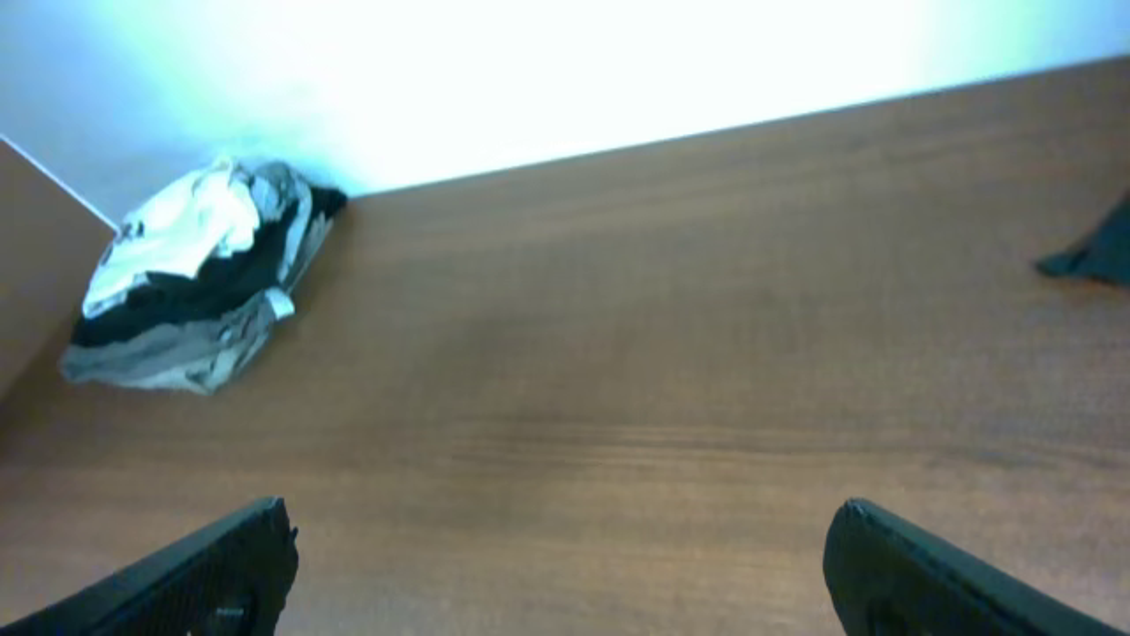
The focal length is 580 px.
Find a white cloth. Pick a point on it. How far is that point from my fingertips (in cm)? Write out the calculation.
Where the fingertips would meet: pixel (558, 527), depth ~ 9.5 cm
White cloth: pixel (195, 223), depth ~ 74.8 cm
Ahead = object depth - fingertip depth = 74.8 - 9.5 = 65.3 cm
Right of the fingertips ~ -48.0 cm
Down from the fingertips ~ -15.7 cm
Straight-line distance = sqrt(ahead**2 + right**2 + down**2) = sqrt(65.3**2 + (-48.0)**2 + (-15.7)**2) = 82.6 cm
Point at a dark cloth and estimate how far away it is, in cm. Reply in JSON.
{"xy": [1097, 258], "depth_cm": 42.4}
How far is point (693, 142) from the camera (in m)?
0.67
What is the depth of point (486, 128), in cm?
71.7
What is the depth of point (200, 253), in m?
0.67
